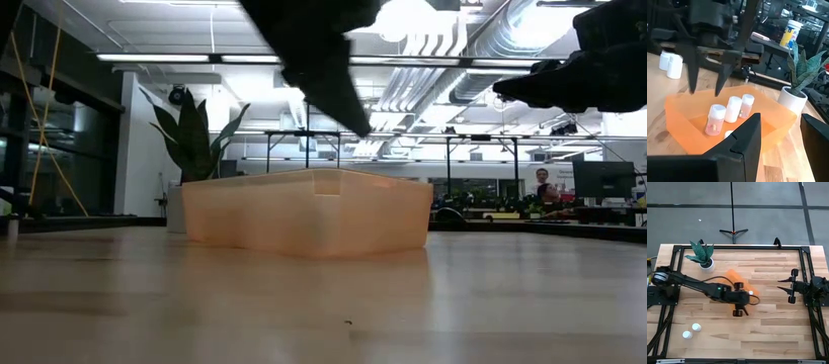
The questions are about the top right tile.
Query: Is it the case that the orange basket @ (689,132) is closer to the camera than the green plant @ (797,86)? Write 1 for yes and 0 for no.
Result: 1
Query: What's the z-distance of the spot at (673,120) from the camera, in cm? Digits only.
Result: 32.5
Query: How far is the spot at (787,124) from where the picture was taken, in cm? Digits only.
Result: 36.7
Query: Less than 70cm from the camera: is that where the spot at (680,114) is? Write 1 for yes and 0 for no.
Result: 1
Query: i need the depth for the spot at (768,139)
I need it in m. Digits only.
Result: 0.315
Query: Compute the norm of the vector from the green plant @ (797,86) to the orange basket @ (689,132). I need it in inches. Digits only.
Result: 14.7
